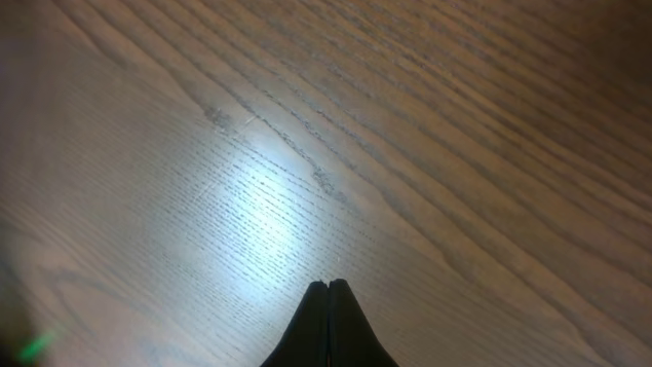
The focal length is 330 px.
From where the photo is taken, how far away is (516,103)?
0.165 m

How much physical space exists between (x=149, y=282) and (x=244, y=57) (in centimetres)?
19.5

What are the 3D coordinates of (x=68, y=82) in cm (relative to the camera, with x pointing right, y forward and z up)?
(-18.2, 23.2, 7.1)

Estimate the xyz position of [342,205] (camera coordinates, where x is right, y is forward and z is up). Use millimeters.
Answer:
(10, 204, -13)

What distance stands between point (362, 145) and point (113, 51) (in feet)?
0.573

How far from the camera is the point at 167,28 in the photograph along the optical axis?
0.201 m

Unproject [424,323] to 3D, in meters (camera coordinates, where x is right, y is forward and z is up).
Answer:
(0.063, 0.212, -0.089)

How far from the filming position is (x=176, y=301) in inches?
10.44

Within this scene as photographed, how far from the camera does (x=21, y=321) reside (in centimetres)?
33.2

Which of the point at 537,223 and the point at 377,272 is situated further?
the point at 377,272

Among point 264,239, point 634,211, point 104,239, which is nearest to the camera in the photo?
point 634,211

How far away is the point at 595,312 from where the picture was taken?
18.3 centimetres

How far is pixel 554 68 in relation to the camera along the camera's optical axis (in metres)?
0.157

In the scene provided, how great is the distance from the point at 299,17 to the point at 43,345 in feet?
1.325

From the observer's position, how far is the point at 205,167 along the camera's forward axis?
0.222 meters

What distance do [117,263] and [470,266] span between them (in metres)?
0.268

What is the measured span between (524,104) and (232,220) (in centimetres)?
18.6

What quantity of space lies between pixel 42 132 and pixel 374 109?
25.3cm

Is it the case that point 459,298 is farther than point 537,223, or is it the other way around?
point 459,298

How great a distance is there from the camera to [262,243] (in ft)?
0.745

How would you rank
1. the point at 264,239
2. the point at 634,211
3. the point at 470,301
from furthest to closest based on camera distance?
1. the point at 264,239
2. the point at 470,301
3. the point at 634,211

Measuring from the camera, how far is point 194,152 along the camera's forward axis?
22.1cm

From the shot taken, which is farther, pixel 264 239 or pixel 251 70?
pixel 264 239
